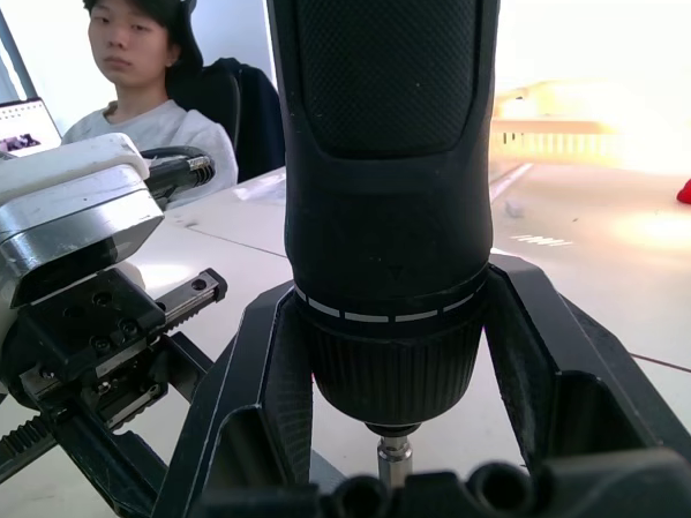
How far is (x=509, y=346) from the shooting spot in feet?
0.244

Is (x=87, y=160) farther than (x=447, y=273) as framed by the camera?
Yes

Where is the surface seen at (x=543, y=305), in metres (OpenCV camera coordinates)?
(0.031, 0.007, 0.070)

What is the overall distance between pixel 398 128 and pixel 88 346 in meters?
0.115

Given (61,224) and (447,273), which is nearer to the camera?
(447,273)

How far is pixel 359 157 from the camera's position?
0.066 meters

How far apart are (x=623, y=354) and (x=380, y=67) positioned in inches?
2.06

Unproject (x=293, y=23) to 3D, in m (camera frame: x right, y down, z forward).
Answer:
(-0.007, -0.032, 0.062)

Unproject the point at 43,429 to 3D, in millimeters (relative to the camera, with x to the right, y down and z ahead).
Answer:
(-94, 53, 140)

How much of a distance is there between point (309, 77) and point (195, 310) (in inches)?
5.04

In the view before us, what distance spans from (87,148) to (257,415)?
0.091 meters

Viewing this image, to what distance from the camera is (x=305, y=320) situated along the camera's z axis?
0.083 m

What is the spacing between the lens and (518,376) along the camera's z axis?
0.070m

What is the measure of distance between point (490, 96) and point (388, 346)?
1.71 inches

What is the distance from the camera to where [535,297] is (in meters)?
0.072

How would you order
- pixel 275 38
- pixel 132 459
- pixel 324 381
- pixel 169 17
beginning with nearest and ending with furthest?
pixel 275 38
pixel 324 381
pixel 132 459
pixel 169 17

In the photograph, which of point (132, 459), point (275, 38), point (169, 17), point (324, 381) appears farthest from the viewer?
point (169, 17)

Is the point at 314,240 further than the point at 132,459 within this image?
No

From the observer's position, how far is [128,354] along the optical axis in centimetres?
14.1

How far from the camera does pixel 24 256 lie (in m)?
0.102

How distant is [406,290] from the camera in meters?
0.073

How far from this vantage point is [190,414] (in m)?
0.064

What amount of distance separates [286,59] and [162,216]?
0.075 meters
